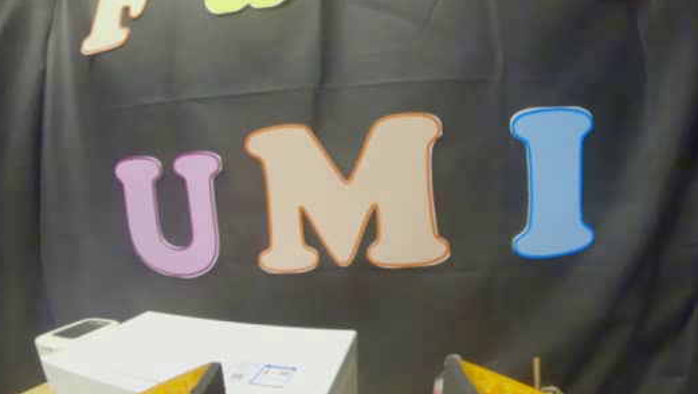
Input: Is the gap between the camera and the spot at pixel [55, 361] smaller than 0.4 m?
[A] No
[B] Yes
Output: A
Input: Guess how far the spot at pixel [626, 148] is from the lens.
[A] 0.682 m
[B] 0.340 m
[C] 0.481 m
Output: A
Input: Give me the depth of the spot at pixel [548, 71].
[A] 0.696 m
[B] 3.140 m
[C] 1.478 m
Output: A
